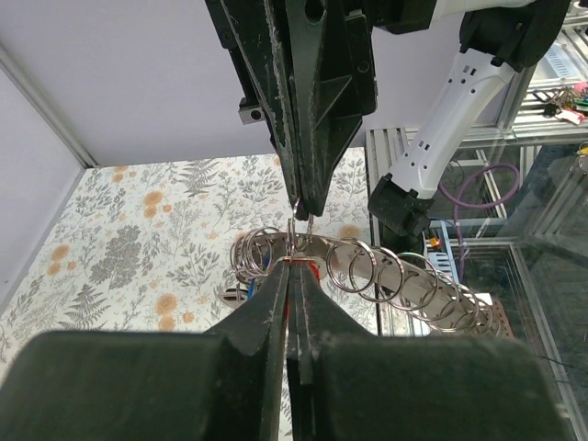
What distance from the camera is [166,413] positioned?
0.029 metres

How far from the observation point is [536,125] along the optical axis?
76.9 centimetres

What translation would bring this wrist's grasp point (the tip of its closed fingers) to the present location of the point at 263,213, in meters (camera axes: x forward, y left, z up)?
(0.580, 0.063, 0.043)

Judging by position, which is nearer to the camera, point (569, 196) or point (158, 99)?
point (569, 196)

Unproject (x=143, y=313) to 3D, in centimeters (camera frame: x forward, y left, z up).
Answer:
(63.1, 27.1, -15.7)

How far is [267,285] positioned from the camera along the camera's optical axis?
11.2cm

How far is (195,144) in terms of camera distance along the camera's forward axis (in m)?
0.895

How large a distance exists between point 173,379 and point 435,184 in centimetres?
52.5

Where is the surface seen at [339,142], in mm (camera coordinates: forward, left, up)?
(177, -21, 41)

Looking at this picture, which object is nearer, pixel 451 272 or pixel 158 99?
pixel 451 272

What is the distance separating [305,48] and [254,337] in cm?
11.5

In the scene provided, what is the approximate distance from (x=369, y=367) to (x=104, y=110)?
0.960 m

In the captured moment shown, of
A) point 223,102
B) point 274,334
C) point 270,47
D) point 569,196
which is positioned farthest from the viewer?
point 223,102

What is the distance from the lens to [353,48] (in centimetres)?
17.2

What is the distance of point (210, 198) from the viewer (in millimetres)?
778

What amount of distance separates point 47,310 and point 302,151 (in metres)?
0.732

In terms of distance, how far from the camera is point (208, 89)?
2.538 feet

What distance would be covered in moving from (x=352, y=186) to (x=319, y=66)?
0.606 m

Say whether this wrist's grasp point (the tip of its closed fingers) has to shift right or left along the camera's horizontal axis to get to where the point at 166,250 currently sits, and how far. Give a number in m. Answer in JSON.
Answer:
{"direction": "left", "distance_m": 0.254}

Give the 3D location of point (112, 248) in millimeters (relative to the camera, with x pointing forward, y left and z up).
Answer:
(735, 380, -48)

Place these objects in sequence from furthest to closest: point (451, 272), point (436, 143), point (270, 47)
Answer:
1. point (451, 272)
2. point (436, 143)
3. point (270, 47)

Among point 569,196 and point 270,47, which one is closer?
point 270,47

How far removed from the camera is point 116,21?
0.668m

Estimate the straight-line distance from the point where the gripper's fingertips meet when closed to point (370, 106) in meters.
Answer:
0.101

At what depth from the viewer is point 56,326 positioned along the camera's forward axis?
0.641 meters

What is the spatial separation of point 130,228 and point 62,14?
1.386 ft

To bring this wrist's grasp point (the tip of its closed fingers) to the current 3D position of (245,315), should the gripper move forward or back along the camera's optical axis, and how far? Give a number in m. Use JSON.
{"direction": "back", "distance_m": 0.061}
